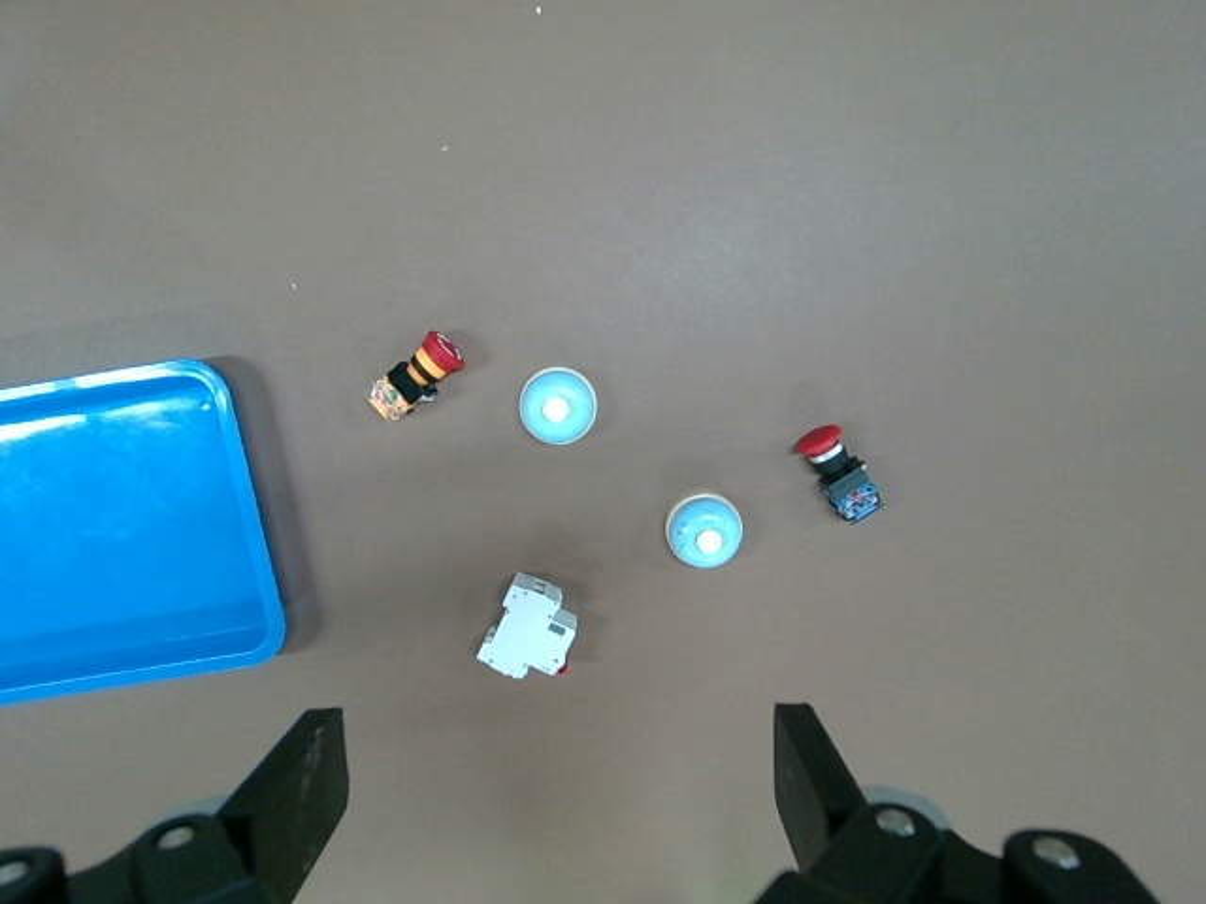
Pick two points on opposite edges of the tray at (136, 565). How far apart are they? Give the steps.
True size ≈ 25.8 cm
Edge pixels: (98, 374), (145, 680)
Size in the image = √((145 − 98)² + (680 − 374)²) = 310 px
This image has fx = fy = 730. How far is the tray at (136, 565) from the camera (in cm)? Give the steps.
Distance = focal length × true size / size in the image = 730 × 25.8 / 310 = 60.8 cm
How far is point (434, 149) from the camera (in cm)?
57.9
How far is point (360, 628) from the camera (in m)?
0.64
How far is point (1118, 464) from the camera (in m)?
0.61
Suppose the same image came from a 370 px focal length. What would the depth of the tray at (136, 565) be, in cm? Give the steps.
Distance = focal length × true size / size in the image = 370 × 25.8 / 310 = 30.8 cm
